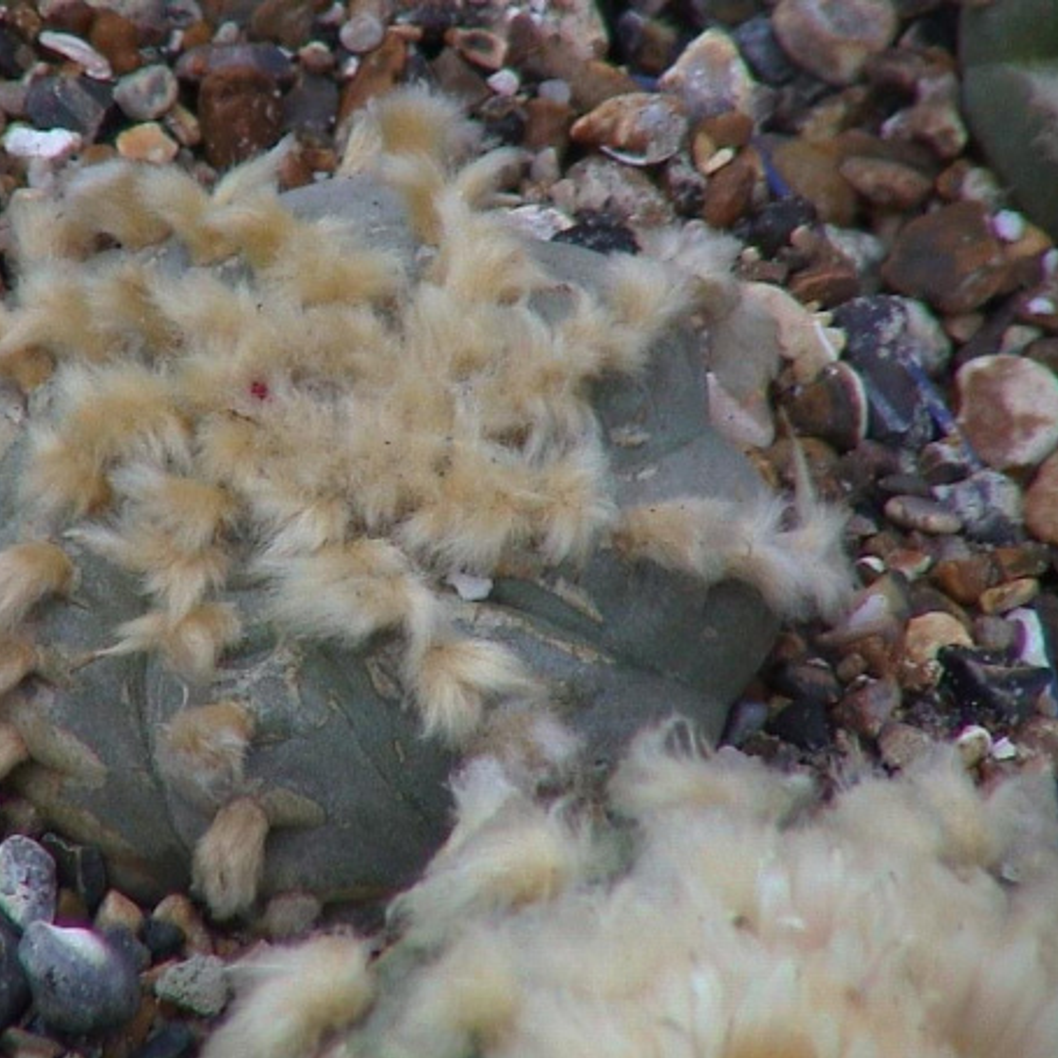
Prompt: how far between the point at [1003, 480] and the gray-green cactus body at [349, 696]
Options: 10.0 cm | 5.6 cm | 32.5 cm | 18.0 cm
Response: 10.0 cm

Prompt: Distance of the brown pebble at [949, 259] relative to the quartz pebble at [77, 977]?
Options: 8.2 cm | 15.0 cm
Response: 15.0 cm

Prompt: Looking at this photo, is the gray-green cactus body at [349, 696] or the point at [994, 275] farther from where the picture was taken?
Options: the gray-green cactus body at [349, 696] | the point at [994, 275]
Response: the point at [994, 275]

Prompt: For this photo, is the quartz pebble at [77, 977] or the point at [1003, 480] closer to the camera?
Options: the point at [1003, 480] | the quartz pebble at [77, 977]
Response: the quartz pebble at [77, 977]

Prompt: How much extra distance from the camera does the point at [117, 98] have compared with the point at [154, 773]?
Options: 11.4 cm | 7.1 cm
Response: 7.1 cm

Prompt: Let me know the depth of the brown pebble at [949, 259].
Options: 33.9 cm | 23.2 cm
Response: 33.9 cm

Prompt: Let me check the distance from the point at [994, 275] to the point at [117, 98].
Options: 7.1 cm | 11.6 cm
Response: 11.6 cm

